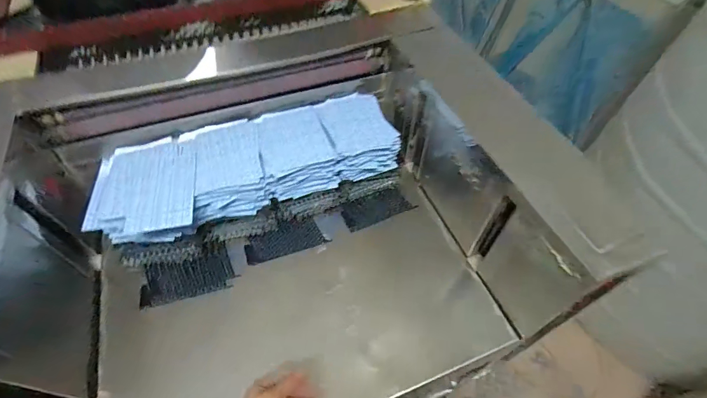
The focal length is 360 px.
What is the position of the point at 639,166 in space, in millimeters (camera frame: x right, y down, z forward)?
(914, -104, 1149)

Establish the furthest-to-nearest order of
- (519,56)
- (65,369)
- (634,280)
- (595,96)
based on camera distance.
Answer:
(519,56)
(595,96)
(634,280)
(65,369)

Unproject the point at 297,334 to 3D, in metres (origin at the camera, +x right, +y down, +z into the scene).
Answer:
(-0.105, 0.255, 0.679)

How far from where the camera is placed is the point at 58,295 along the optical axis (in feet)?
2.108

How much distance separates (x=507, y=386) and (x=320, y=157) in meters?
1.087

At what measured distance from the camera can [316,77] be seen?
850 millimetres

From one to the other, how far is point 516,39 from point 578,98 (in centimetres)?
45.0

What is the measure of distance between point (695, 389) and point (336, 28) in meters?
1.508

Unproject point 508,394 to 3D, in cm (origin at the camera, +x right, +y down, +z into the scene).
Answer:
(53.4, 67.4, 124.3)

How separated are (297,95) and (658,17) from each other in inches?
53.72

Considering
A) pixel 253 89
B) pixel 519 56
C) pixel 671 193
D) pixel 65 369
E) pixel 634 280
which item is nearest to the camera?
pixel 65 369

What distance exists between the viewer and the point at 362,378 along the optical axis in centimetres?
65.6

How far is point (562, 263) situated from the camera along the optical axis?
49.0 centimetres

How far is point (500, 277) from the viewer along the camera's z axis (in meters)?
0.660

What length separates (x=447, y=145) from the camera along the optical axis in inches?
27.54

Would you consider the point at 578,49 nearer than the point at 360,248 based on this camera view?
No

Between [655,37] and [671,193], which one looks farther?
[655,37]

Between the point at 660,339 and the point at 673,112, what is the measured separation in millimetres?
721

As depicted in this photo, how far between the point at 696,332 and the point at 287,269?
121.4 cm

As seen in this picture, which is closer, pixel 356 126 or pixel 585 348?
pixel 356 126

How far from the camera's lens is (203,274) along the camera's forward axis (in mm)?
726

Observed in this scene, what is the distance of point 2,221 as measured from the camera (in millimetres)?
512

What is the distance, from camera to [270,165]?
709mm
